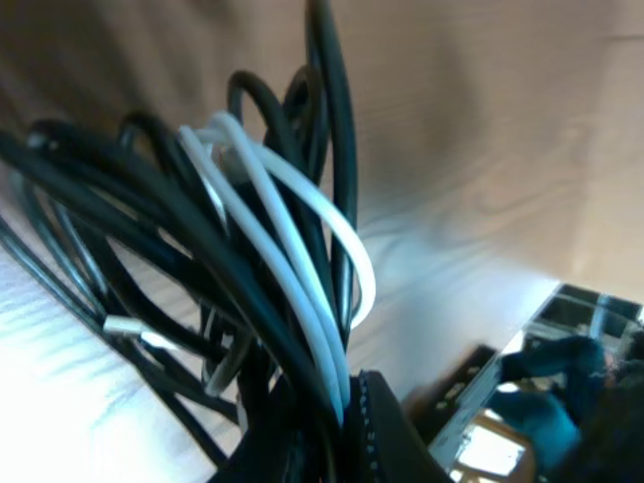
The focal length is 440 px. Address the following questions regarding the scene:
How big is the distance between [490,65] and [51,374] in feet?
1.22

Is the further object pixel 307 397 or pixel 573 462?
pixel 573 462

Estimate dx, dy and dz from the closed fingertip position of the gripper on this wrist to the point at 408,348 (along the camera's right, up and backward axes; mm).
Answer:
(74, -59, -284)

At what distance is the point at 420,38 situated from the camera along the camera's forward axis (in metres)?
0.28

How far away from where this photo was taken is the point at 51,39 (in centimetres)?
14.0

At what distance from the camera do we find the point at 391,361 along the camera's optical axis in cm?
36.0

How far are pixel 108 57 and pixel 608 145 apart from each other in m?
0.73

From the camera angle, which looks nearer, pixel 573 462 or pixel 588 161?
pixel 573 462

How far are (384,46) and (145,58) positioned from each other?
148 mm

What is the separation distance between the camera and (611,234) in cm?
70.3

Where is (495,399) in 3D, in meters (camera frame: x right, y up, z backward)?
(0.185, -0.168, -0.456)

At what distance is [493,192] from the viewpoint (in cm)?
43.1

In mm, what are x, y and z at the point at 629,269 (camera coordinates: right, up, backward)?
(508, -46, -700)

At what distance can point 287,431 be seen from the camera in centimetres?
6.8

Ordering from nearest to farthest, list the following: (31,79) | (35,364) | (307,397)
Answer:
1. (307,397)
2. (31,79)
3. (35,364)

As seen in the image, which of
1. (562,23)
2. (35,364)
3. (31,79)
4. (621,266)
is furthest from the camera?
(621,266)

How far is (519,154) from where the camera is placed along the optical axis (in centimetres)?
46.1

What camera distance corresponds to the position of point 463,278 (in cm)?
42.9

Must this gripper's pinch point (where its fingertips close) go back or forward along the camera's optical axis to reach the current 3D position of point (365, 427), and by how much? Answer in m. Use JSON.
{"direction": "back", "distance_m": 0.025}

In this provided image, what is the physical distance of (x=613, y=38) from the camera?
2.012 ft

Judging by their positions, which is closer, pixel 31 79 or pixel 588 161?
pixel 31 79

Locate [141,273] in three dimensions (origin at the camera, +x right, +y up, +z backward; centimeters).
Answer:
(-7.4, -1.3, -18.1)

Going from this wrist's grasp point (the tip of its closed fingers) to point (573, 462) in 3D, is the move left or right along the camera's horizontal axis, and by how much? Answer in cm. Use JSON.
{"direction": "right", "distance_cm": 10.4}

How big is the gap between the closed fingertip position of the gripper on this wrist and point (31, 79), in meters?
0.13

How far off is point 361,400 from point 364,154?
0.682 feet

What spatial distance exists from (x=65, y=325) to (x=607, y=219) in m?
0.78

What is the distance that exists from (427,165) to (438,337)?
180 millimetres
